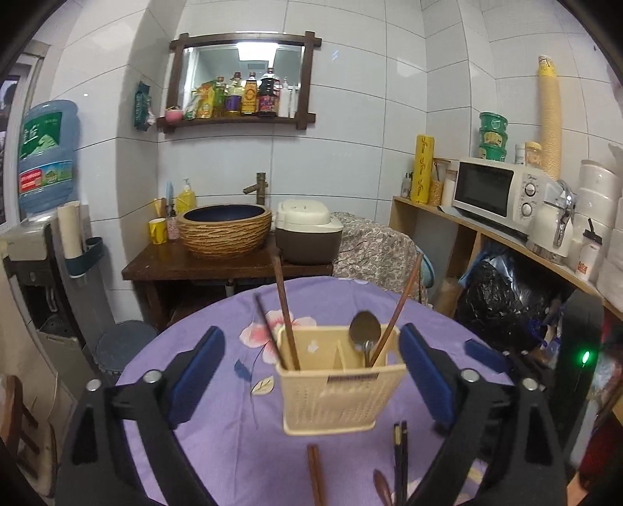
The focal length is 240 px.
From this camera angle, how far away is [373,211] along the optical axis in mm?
1313

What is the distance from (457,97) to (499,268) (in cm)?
92.1

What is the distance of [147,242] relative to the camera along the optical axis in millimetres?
902

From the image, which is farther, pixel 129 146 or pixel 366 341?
pixel 129 146

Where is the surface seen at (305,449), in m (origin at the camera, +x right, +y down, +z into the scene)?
(-0.008, 0.254, 0.249)

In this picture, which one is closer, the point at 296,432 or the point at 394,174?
the point at 296,432

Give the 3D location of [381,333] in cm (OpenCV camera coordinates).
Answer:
(8.5, 8.8, 27.4)

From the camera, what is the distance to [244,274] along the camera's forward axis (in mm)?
776

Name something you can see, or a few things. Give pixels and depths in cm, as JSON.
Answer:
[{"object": "round table", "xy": [218, 435], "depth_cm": 25.0}, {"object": "dull metal spoon", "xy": [365, 334], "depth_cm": 26.6}, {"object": "cream plastic basket", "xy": [331, 389], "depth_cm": 22.2}]

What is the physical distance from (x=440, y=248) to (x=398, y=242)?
474mm

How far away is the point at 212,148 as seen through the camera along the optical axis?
99.2 centimetres

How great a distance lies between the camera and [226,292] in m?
1.104

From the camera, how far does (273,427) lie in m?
0.278

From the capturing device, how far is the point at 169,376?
0.074 meters

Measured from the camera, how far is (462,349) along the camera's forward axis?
0.425 meters

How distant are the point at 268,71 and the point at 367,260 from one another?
0.954 metres

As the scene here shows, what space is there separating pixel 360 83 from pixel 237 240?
3.424ft

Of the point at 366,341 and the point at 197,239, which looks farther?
the point at 197,239
